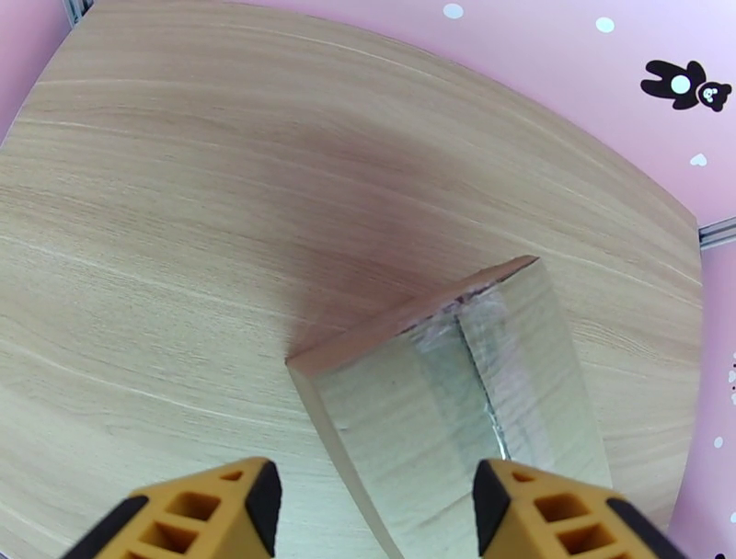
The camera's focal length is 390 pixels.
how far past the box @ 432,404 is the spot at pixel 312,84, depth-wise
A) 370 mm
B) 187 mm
B)
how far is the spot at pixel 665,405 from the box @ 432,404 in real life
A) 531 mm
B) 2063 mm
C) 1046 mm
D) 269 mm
A)
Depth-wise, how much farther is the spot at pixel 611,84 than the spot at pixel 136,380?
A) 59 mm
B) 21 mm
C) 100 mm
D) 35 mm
C)
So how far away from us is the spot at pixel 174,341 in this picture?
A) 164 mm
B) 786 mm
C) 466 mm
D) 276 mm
D)
